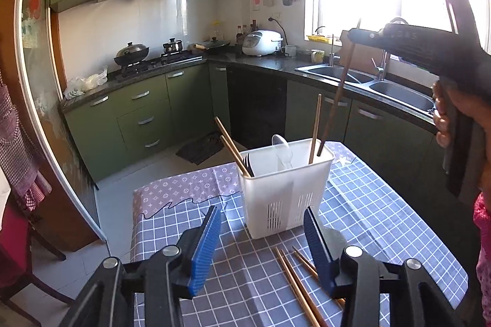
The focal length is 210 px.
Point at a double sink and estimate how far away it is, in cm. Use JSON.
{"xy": [373, 81], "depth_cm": 101.1}
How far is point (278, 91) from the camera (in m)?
1.196
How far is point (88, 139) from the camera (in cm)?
119.9
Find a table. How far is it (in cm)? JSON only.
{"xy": [400, 226], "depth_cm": 36.8}
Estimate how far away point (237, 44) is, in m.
1.774
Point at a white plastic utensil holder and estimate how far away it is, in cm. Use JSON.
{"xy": [286, 189], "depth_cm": 30.5}
